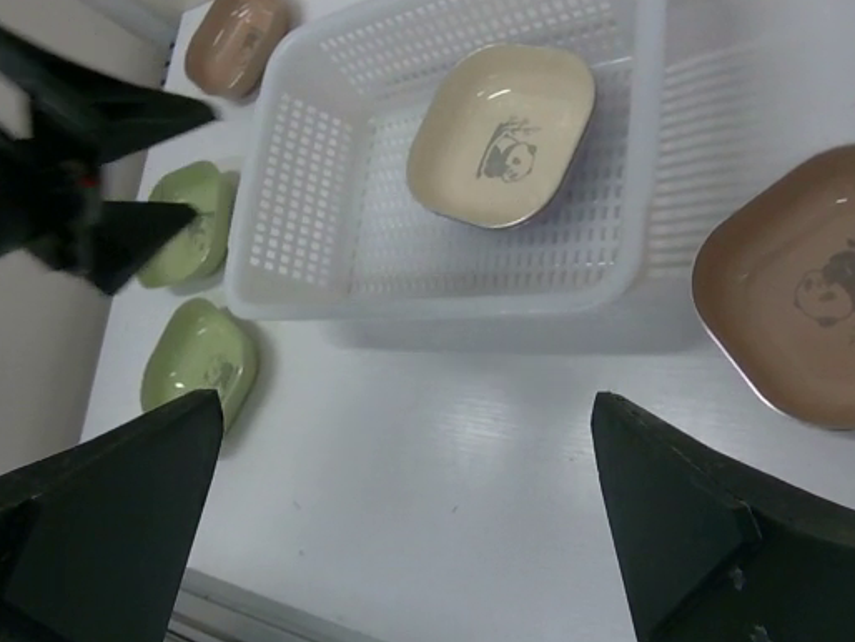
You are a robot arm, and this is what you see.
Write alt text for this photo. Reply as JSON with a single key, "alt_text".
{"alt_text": "Wrist-camera view of a white table with a white plastic basket holding a cream dish, and green and brown dishes around it."}
Do we move right or left to line up with the brownish-pink plate at x=830, y=286? Answer in a sentence.
That's right.
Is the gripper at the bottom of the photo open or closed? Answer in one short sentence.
The gripper is open.
With 9 cm more along my pointing direction, would I still be short of the brownish-pink plate at x=830, y=286? (Y/N)
Y
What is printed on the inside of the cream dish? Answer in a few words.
A grey panda with bamboo
